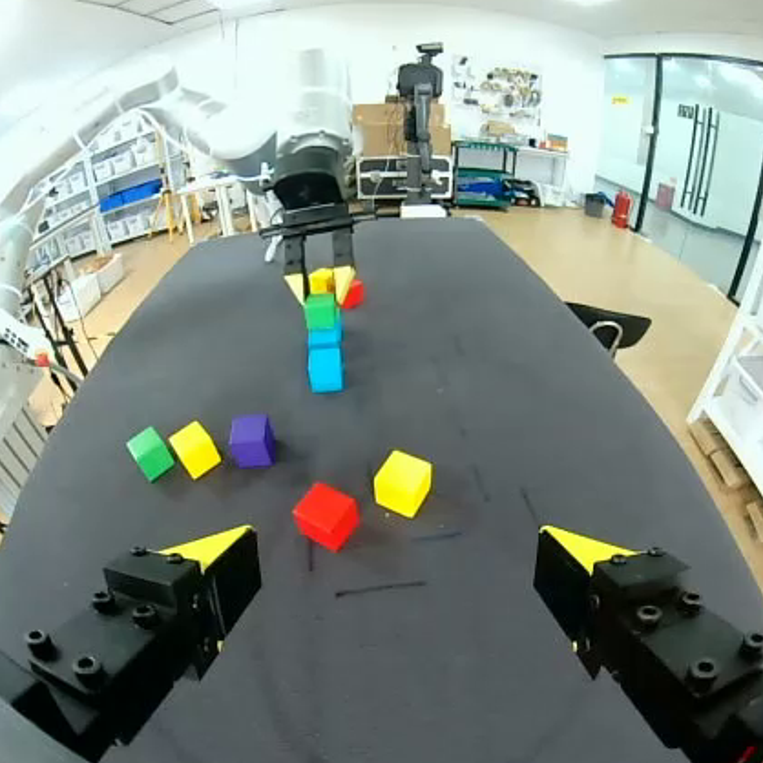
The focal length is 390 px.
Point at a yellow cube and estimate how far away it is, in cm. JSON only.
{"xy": [406, 475], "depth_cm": 25.9}
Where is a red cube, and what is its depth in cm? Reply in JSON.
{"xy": [329, 512], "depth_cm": 23.6}
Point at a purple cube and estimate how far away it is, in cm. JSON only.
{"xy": [250, 437], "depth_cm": 28.1}
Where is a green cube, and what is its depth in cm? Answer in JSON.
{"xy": [150, 451], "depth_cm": 26.6}
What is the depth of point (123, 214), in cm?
346.4
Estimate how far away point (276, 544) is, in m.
0.25
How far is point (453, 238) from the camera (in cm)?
71.9
